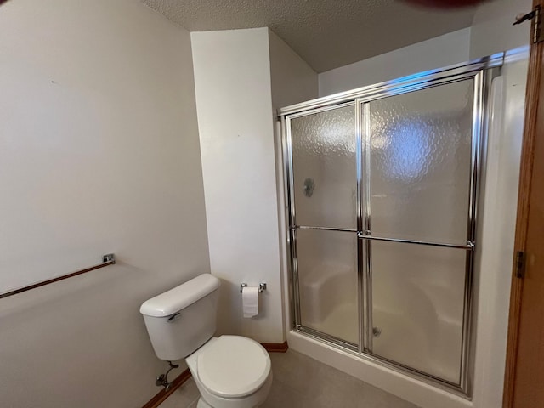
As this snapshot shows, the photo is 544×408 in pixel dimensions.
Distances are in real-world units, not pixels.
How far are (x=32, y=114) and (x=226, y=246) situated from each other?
4.09 feet

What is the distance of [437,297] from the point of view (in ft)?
4.90

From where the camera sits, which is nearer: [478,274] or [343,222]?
[478,274]

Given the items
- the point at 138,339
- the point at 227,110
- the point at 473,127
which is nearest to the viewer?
the point at 473,127

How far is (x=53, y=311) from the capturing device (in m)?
1.00

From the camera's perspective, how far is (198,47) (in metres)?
1.55

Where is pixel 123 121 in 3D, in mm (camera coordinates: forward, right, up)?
(1223, -815, 451)

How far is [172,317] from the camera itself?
1226mm

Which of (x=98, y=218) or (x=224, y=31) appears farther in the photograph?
(x=224, y=31)

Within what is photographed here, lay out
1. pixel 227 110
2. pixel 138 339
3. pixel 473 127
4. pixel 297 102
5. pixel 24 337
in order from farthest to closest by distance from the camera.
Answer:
pixel 297 102
pixel 227 110
pixel 138 339
pixel 473 127
pixel 24 337

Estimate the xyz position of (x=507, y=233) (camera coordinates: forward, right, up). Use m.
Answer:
(0.96, 1.02, -0.13)

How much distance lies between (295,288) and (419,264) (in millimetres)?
960

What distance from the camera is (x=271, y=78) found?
5.08 feet

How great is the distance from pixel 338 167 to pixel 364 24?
0.98m

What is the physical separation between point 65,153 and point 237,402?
1387mm

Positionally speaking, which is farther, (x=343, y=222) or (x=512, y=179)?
(x=343, y=222)

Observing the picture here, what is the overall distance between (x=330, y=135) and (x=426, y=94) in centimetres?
59

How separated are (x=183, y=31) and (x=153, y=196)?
1.14m

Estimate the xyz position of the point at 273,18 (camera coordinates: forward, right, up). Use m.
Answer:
(1.42, 0.01, 1.19)

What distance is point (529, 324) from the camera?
32.7 inches

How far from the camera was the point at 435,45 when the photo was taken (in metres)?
1.78

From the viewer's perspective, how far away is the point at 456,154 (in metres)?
1.23

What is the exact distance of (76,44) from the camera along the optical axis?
41.2 inches
